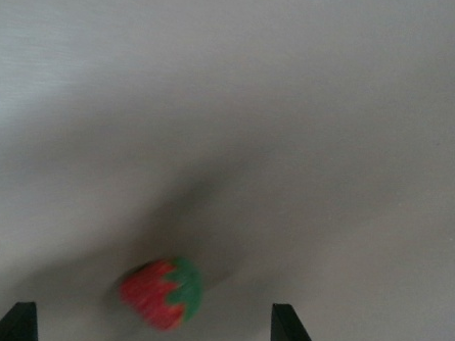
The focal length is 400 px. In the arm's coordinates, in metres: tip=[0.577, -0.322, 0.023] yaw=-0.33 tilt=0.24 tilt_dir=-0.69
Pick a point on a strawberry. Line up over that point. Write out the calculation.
Strawberry: at (162, 294)
Spot straight below the gripper: (152, 304)
Gap right in the picture: about 0.005 m
Gap up in the picture: about 0.004 m
Picture right, in the arm's axes = (cos(yaw), sin(yaw)) = (cos(-0.33), sin(-0.33)) = (0.946, -0.324)
Picture up, in the arm's axes = (-sin(yaw), cos(yaw)) = (0.324, 0.946)
Move = gap right * picture right + gap up * picture up = 0.005 * (0.946, -0.324) + 0.004 * (0.324, 0.946) = (0.006, 0.002) m
Target = tip + move = (0.577, -0.322) + (0.006, 0.002) = (0.583, -0.320) m
Length of the move = sqrt(0.006^2 + 0.002^2) = 0.006 m
Lined up already (within 0.02 m)? 0.006 < 0.02, so yes
